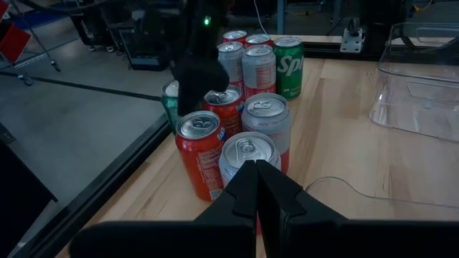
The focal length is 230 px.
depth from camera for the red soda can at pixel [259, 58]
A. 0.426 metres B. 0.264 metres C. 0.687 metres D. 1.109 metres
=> A.
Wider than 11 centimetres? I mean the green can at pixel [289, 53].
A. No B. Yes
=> A.
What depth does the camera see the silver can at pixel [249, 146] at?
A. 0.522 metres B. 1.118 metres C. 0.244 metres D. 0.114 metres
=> C.
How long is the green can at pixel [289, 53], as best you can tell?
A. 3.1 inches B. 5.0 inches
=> B.
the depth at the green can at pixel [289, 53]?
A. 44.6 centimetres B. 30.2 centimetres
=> A.
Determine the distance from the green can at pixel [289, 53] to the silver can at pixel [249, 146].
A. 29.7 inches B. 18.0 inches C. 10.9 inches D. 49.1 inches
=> C.
